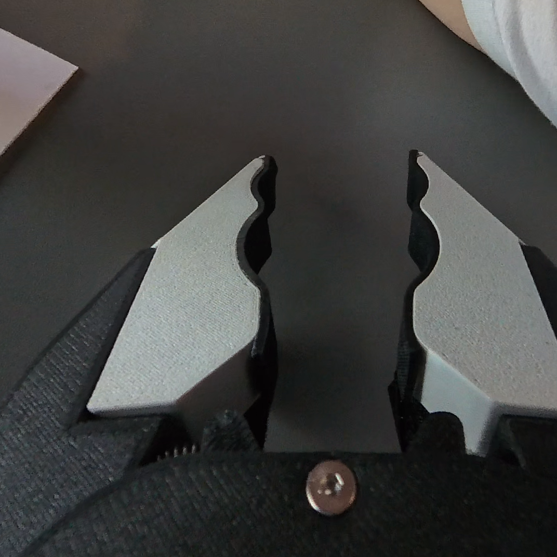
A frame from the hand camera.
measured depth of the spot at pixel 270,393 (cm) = 14.5
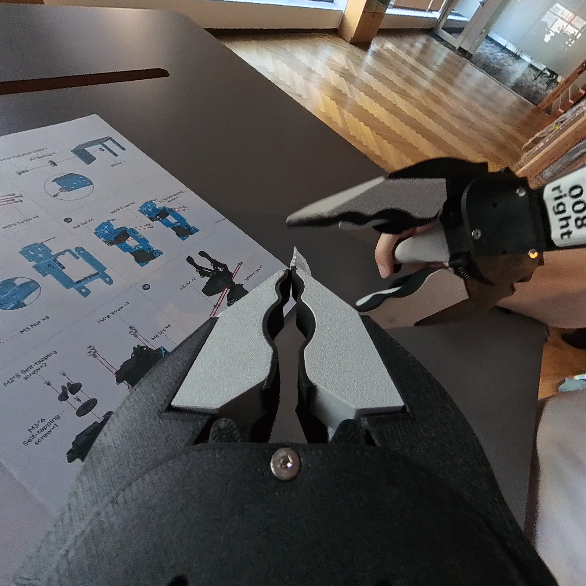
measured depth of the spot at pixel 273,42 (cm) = 355.0
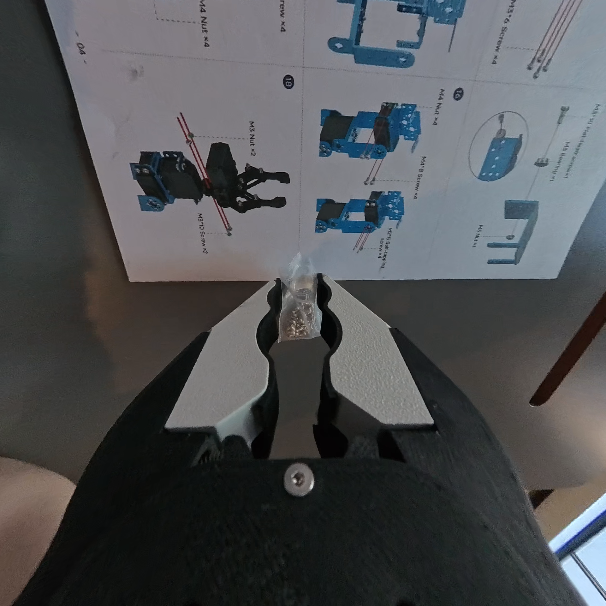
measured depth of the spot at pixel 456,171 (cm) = 14.4
